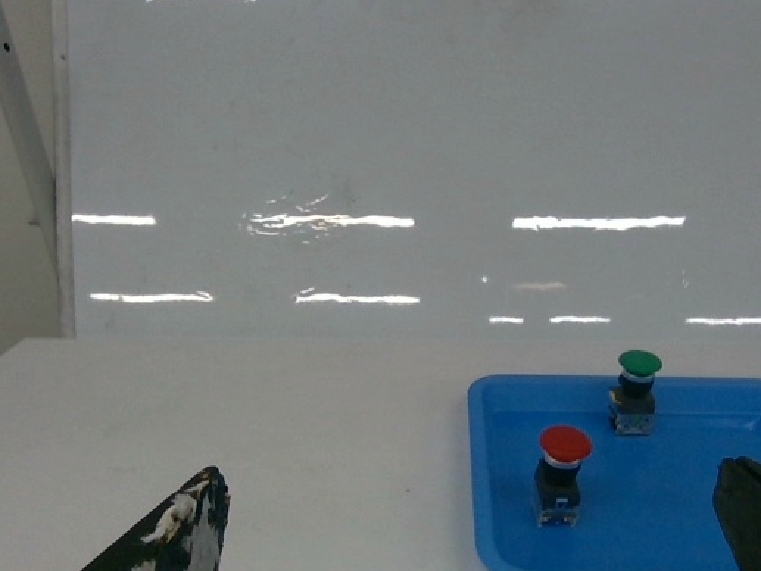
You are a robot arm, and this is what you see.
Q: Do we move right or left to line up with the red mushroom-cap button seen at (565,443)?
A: right
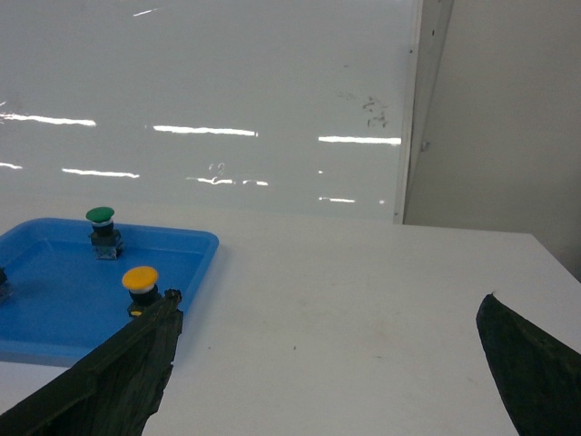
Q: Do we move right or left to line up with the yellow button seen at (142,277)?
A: left
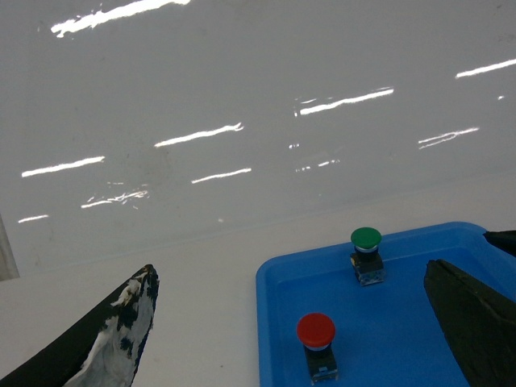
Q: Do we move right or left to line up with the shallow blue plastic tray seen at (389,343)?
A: right
